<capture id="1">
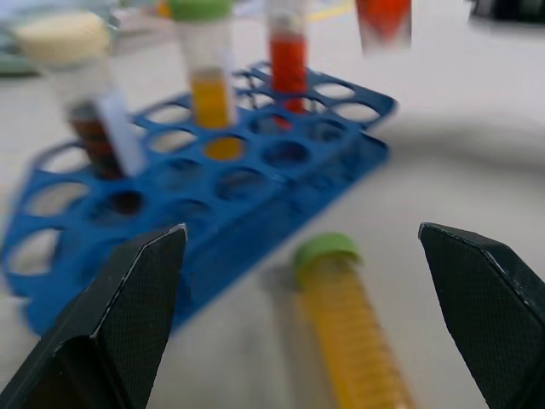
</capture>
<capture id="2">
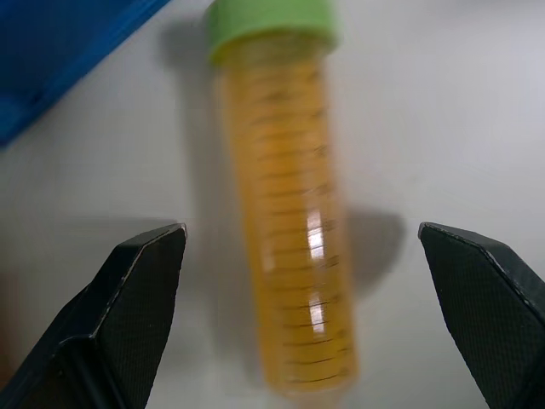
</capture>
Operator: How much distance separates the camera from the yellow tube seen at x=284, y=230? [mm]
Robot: 95 millimeters
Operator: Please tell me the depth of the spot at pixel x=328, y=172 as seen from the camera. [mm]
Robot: 98 millimeters
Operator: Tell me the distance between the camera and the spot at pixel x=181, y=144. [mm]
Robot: 112 millimeters
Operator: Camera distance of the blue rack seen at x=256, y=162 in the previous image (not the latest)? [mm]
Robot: 193 millimeters
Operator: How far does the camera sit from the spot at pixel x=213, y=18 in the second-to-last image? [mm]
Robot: 180 millimeters
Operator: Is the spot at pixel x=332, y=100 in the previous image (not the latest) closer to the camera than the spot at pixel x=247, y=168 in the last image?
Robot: no
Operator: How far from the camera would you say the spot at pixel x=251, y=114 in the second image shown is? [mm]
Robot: 94 millimeters
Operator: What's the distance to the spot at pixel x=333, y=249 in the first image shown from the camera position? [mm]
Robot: 163 millimeters
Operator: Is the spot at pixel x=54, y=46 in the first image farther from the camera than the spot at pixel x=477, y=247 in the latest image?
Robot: yes
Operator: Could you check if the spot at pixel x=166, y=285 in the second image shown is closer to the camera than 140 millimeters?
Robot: yes
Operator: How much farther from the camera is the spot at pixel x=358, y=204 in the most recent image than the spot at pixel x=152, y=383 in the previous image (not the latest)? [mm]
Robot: 40 millimeters
